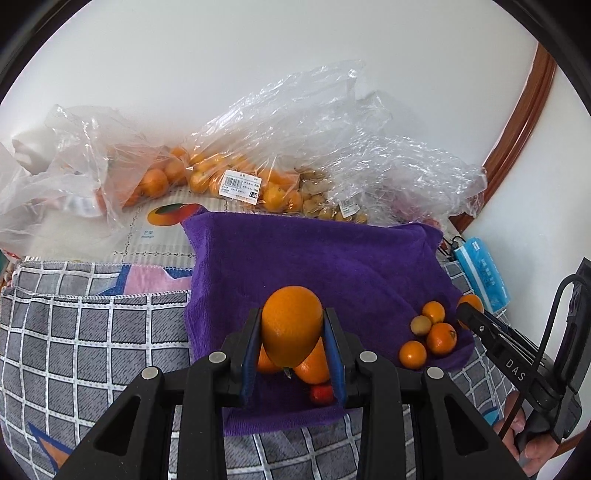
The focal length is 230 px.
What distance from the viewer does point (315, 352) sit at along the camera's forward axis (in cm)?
16.6

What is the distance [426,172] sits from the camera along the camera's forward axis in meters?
0.257

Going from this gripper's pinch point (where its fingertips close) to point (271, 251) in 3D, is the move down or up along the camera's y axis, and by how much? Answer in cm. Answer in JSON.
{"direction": "up", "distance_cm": 4.1}

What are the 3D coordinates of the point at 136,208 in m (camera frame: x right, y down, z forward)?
(-0.205, -0.065, 0.244)

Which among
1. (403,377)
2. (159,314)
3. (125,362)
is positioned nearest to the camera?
(403,377)

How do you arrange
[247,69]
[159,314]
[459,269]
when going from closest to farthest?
1. [159,314]
2. [247,69]
3. [459,269]

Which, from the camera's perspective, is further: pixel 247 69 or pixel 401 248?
pixel 401 248

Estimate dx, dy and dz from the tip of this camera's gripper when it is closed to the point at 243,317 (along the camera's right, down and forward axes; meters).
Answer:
(-0.044, 0.021, 0.072)

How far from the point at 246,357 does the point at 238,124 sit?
27.0cm

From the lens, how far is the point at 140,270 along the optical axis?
0.199 m

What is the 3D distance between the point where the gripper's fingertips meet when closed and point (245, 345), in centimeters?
5.0

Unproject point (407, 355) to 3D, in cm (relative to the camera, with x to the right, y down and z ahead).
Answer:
(12.4, 10.6, 20.5)

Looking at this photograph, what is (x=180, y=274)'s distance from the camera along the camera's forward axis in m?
0.213

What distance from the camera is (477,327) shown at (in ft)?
0.471

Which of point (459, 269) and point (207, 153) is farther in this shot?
point (459, 269)

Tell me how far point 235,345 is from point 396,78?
0.445 m

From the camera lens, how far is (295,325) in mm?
102

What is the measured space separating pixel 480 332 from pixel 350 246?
7.87 inches

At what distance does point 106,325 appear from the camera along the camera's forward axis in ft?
0.503

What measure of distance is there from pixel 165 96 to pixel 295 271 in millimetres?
325

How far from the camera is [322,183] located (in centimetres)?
31.4

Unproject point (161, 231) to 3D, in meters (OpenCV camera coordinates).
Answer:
(-0.155, -0.030, 0.237)

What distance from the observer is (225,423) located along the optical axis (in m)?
0.115

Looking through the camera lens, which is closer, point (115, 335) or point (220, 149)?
point (115, 335)

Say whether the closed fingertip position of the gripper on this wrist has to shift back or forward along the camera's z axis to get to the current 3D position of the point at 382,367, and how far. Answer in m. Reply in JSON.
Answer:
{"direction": "back", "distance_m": 0.061}

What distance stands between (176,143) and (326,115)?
23.7 cm

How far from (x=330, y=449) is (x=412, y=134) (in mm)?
521
